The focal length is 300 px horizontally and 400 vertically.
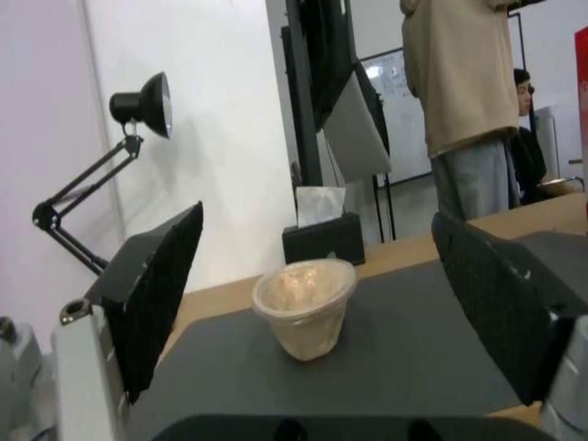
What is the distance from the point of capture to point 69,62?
92.6 cm

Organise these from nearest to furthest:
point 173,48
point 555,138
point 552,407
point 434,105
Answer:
point 552,407 < point 173,48 < point 434,105 < point 555,138

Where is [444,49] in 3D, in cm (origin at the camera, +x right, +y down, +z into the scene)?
(63.0, -53.9, 124.0)

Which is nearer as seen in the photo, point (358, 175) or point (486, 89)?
point (486, 89)

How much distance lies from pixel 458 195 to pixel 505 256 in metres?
1.44

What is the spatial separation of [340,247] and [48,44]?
101.8cm

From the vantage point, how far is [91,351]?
67 mm

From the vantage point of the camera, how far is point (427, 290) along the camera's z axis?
1.732 ft

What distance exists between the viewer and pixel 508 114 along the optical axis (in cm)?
115.7

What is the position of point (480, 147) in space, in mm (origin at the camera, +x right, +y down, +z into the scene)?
(780, -231, 1238)

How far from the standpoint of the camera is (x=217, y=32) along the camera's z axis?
910mm

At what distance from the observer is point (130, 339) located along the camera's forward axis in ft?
0.26

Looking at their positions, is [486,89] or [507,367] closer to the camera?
[507,367]

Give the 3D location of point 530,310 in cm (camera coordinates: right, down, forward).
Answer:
(6.3, 1.8, 7.8)

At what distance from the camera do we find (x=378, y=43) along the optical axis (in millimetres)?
3035

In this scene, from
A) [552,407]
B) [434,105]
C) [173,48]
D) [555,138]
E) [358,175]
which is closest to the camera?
[552,407]

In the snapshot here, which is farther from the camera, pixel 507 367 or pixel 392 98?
pixel 392 98

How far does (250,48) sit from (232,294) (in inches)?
22.04

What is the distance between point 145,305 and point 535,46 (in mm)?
4029

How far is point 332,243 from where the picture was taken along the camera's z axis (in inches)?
28.95

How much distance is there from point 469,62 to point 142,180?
4.223ft

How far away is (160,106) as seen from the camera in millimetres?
705

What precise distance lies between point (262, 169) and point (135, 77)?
454 mm
